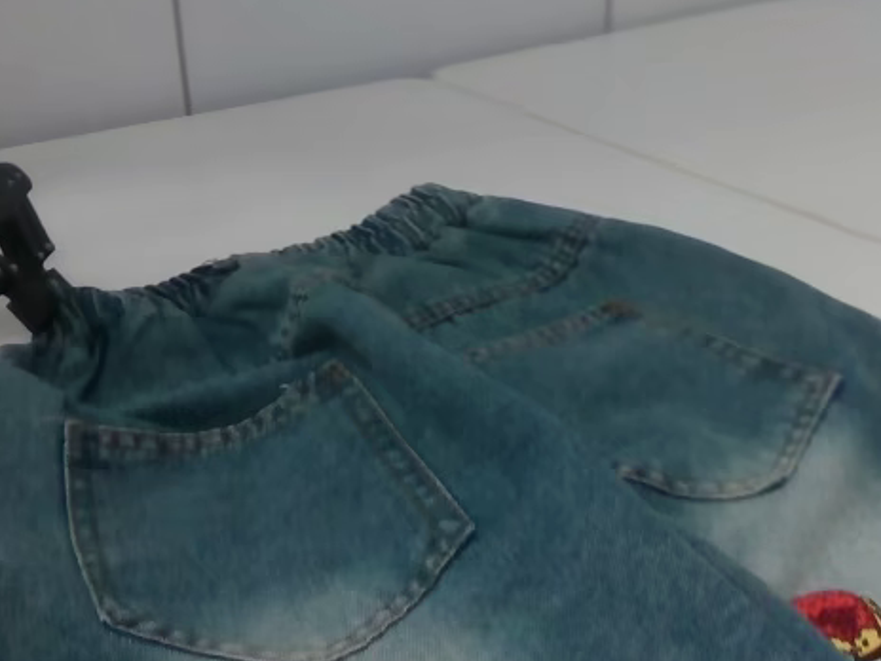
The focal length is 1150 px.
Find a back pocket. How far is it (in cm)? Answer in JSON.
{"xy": [270, 540], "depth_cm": 38.4}
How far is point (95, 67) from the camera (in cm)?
87.2
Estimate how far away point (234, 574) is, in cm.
37.0
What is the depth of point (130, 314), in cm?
52.7
